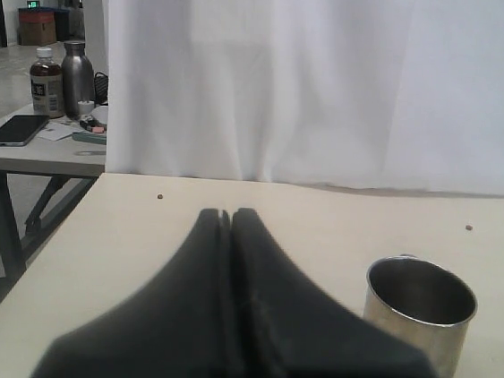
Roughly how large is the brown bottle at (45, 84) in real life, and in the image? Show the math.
Actual span ≈ 15.9 cm
Edges: (43, 47), (48, 116)
Span in pixels = √((48 − 43)² + (116 − 47)²) = 69 px
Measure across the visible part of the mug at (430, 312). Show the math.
Actual span ≈ 9.1 cm
Edges: (370, 266), (464, 338)
Span in pixels = √((464 − 370)² + (338 − 266)²) = 118 px
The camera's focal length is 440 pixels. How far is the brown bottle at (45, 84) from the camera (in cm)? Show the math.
Distance = focal length × actual span ÷ span in pixels = 440 × 15.9 ÷ 69 = 101.4 cm
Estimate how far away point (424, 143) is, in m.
0.68
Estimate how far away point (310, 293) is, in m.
0.07
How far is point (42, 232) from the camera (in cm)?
125.6
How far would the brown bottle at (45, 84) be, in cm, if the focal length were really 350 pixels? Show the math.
Distance = focal length × actual span ÷ span in pixels = 350 × 15.9 ÷ 69 = 80.7 cm
